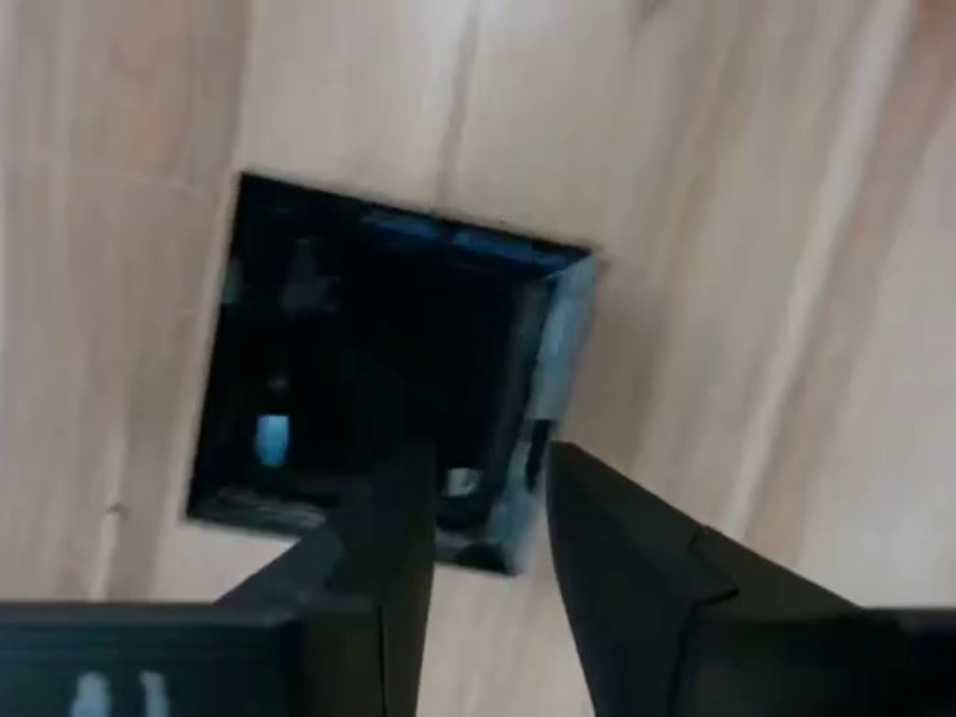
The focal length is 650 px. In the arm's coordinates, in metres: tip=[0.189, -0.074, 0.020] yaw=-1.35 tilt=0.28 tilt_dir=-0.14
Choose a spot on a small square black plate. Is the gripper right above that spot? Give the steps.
Small square black plate: pixel (377, 379)
Where the gripper would land: (483, 453)
Gap right in the image ≈ -0.020 m
Gap up in the image ≈ 0.015 m
Image right, in the arm's axes = (cos(yaw), sin(yaw)) = (cos(-1.35), sin(-1.35)) = (0.219, -0.976)
Image up, in the arm's axes = (-sin(yaw), cos(yaw)) = (0.976, 0.219)
Move = gap right * image right + gap up * image up = -0.020 * (0.219, -0.976) + 0.015 * (0.976, 0.219) = (0.010, 0.023) m
New position = tip + move = (0.189, -0.074) + (0.010, 0.023) = (0.199, -0.051) m
Length of the move = sqrt(0.010^2 + 0.023^2) = 0.025 m
Lined up (within 0.02 m)? 0.025 >= 0.02, so no
